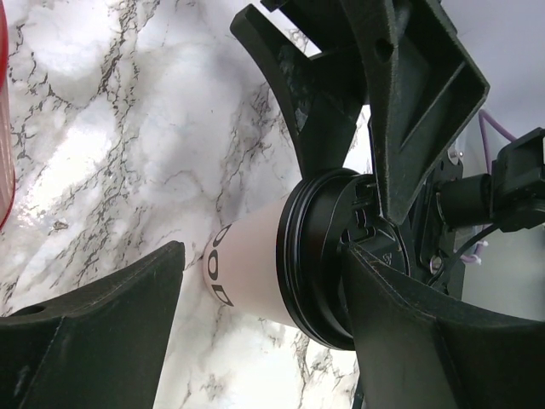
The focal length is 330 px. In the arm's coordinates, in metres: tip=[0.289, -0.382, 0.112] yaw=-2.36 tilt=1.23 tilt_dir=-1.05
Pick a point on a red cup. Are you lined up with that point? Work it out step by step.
Red cup: pixel (6, 159)
Spot straight below the gripper: (180, 267)
Error right in the image ≈ -0.103 m
Error up in the image ≈ 0.051 m
Image right, in the arm's axes = (cos(yaw), sin(yaw)) = (cos(-2.36), sin(-2.36)) = (-0.710, -0.704)
Image up, in the arm's axes = (-sin(yaw), cos(yaw)) = (0.704, -0.710)
Move = error right × image right + error up × image up = -0.103 × (-0.710, -0.704) + 0.051 × (0.704, -0.710) = (0.109, 0.036) m
New position = tip + move = (0.289, -0.382) + (0.109, 0.036) = (0.398, -0.346) m
Length of the move = √(0.109² + 0.036²) = 0.115 m
Lined up (within 0.02 m)? 0.115 ≥ 0.02, so no
